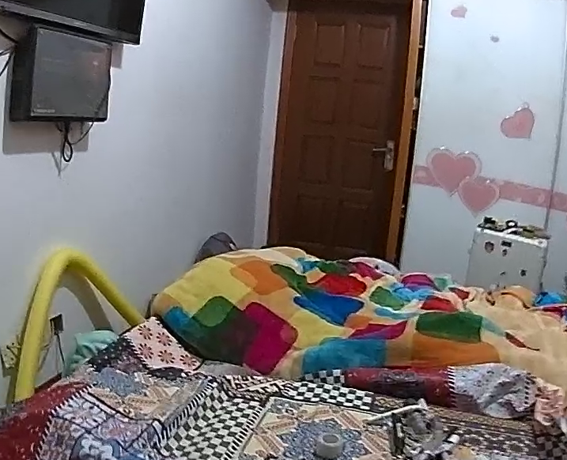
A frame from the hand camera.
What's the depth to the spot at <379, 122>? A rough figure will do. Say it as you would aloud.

Ten feet.

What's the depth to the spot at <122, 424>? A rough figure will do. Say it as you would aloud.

Two feet.

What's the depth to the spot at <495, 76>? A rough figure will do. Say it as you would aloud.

Eight feet.

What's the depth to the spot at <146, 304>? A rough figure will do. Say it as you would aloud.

Seven feet.

